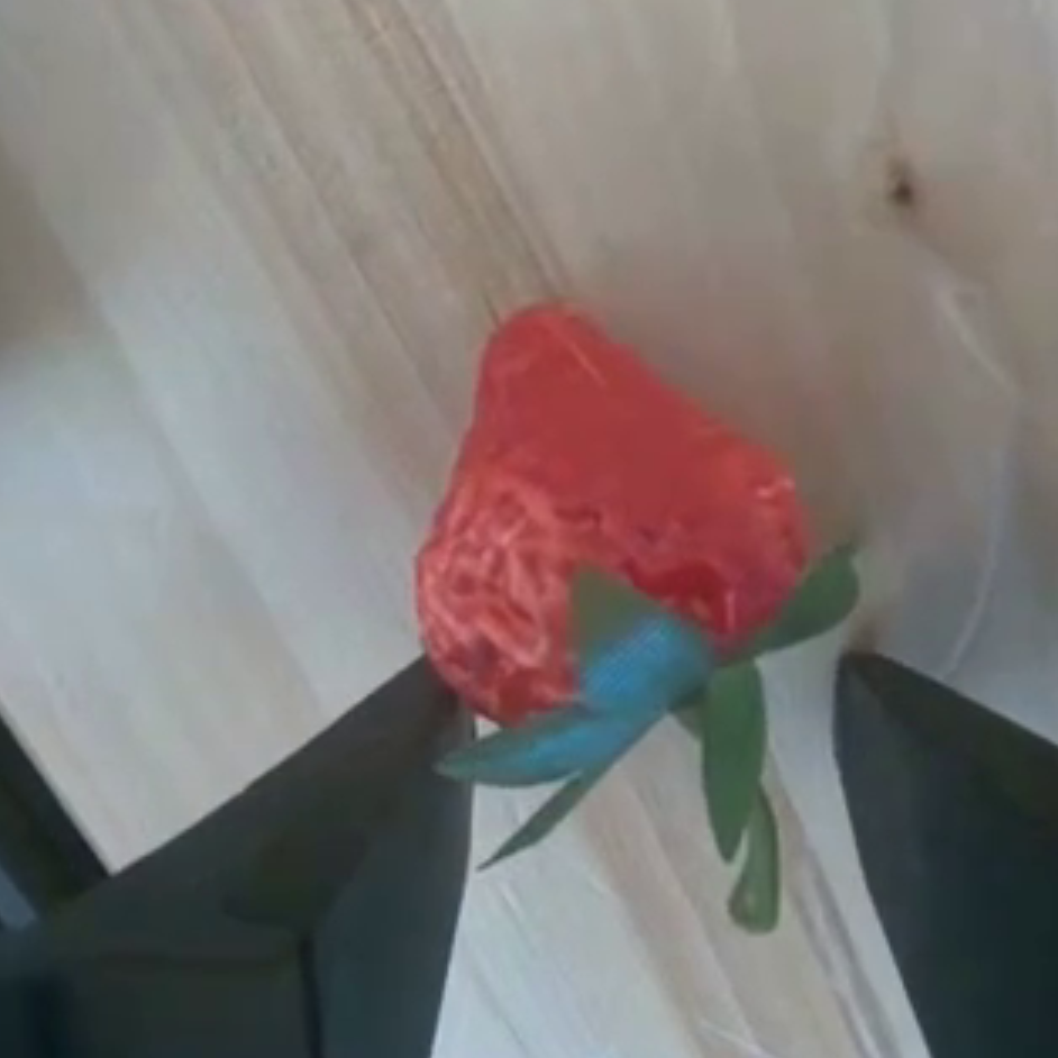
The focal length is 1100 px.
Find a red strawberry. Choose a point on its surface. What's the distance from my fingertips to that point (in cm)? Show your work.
Where the fingertips would meet: pixel (689, 707), depth ≈ 10.9 cm
Red strawberry: pixel (614, 483), depth ≈ 8.0 cm
Forward = object depth - fingertip depth = 8.0 - 10.9 = -2.9 cm
Right of the fingertips ≈ -0.8 cm
Down from the fingertips ≈ -2.1 cm
Distance = sqrt(forward^2 + right^2 + down^2) = sqrt((-2.9)^2 + (-0.8)^2 + (-2.1)^2) = 3.7 cm
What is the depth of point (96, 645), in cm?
13.0
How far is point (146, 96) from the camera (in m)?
0.10
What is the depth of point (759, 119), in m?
0.09
